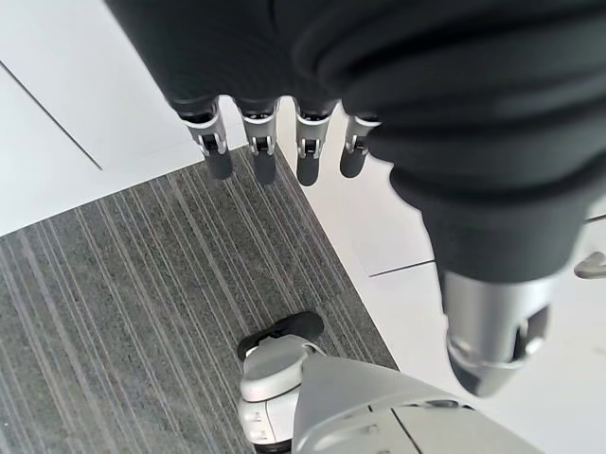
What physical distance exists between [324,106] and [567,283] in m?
0.270

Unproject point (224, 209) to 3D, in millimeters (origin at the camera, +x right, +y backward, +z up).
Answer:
(-200, -695, 80)

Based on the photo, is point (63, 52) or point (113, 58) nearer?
point (63, 52)

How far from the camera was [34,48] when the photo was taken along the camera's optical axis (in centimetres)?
30.9

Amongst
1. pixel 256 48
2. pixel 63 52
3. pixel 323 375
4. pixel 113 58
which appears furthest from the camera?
pixel 113 58

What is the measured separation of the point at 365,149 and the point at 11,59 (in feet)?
1.354

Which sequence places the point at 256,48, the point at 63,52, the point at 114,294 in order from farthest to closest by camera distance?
the point at 114,294 > the point at 63,52 > the point at 256,48

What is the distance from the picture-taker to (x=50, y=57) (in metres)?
0.327

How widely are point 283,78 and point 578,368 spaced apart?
0.366m

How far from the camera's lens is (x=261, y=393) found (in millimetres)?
245

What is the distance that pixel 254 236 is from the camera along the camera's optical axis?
2.257 feet

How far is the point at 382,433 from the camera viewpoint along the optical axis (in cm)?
8.5

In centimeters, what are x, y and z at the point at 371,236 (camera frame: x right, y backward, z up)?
(10.9, -51.7, 1.1)

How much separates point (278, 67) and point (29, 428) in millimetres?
791

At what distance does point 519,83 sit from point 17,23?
0.438m

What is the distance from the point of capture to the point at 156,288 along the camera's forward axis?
0.632 m

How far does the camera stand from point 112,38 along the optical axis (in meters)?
0.338

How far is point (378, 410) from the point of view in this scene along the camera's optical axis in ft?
0.315

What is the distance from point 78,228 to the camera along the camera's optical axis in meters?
0.637

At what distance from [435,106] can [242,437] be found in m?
0.689

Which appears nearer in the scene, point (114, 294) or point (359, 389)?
point (359, 389)

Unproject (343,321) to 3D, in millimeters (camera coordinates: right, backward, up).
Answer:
(75, -658, -174)
